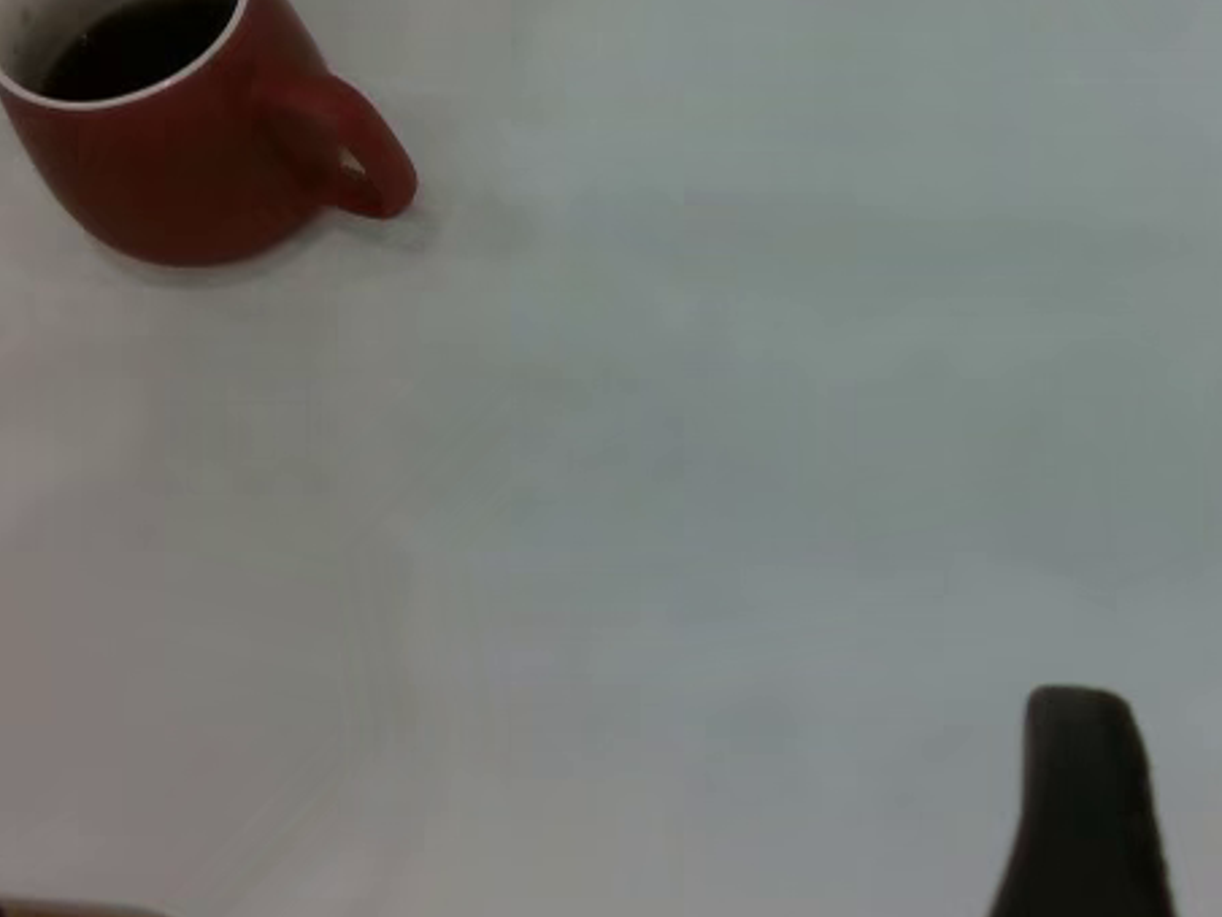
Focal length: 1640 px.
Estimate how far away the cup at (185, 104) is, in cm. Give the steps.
Actual span ≈ 9.8 cm
Edge pixels: (61, 205), (295, 17)
Span in pixels = √((295 - 61)² + (205 - 17)²) = 300 px
Distance from the camera = focal length × actual span / span in pixels = 1640 × 9.8 / 300 = 53.6 cm
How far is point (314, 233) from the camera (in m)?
0.56
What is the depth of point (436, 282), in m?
0.55
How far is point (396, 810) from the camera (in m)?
0.47
